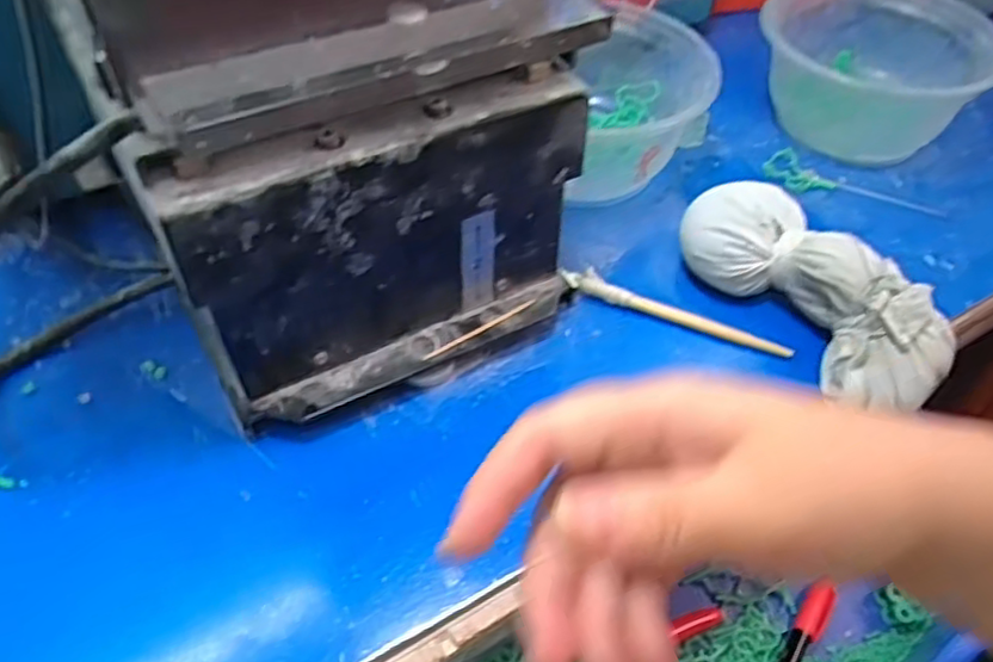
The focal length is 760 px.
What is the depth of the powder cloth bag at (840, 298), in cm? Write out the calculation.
Edge pixels: (685, 210), (943, 381)
Real span ≈ 14.3 cm
Apparent span = √((943 − 685)² + (381 − 210)²) = 310 px
Distance = focal length × real span / apparent span = 760 × 14.3 / 310 = 35.1 cm
